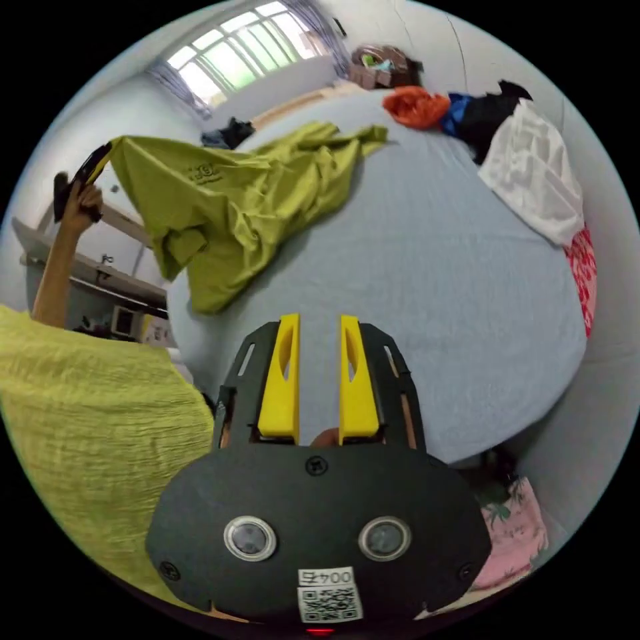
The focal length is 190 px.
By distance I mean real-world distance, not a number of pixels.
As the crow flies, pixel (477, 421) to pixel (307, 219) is 563 mm.
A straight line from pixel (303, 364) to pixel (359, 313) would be 147 mm long.
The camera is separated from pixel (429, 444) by 246 mm.
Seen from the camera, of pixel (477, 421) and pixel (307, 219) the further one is pixel (307, 219).
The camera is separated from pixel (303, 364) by 361 mm.
